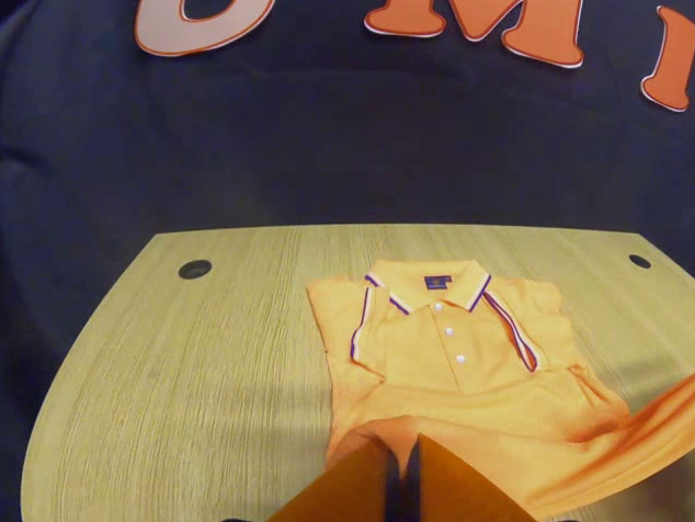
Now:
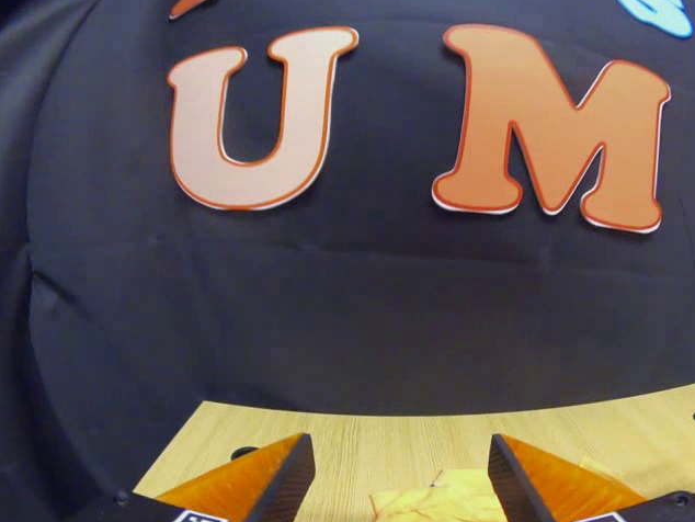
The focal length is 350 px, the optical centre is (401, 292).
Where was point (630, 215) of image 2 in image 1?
[551, 51]
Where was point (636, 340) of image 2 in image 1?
[563, 167]
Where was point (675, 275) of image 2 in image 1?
[602, 114]
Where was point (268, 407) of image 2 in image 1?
[215, 228]
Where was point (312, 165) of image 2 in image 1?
[262, 10]
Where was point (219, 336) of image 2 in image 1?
[175, 166]
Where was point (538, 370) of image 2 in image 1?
[467, 182]
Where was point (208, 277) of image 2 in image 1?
[166, 115]
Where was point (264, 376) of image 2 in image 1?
[215, 199]
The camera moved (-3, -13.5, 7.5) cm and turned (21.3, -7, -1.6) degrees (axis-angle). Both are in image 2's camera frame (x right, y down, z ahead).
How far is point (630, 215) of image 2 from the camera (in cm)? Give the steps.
In image 1: (551, 51)
Lens distortion: too large to triangulate
Depth by eye ≈ 43.1 cm
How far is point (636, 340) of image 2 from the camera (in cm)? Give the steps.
In image 1: (563, 167)
Lens distortion: too large to triangulate
Depth by eye ≈ 50.8 cm
